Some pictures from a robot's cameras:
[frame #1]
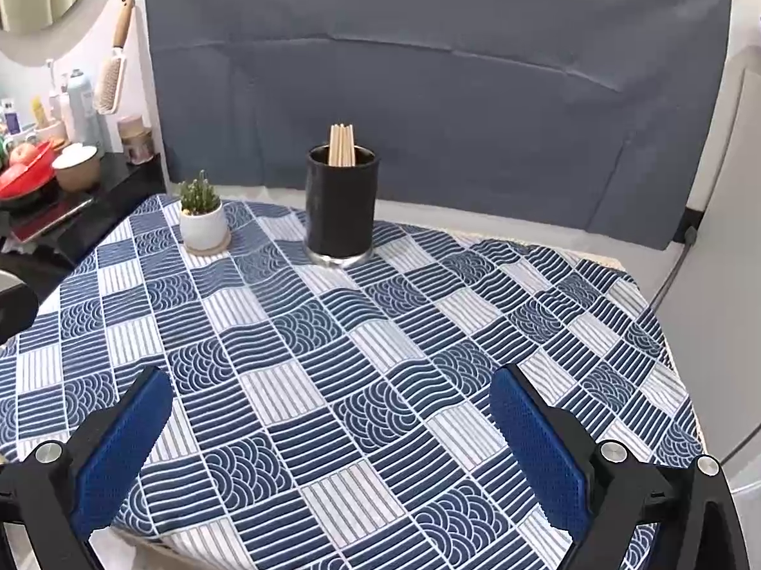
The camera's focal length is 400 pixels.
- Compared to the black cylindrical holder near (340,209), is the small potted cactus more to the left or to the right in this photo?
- Left.
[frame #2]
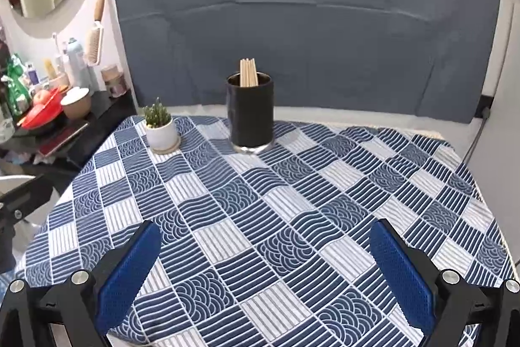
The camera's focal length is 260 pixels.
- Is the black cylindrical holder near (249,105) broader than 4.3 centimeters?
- Yes.
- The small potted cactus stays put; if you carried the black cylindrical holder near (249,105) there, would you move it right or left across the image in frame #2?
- Left.
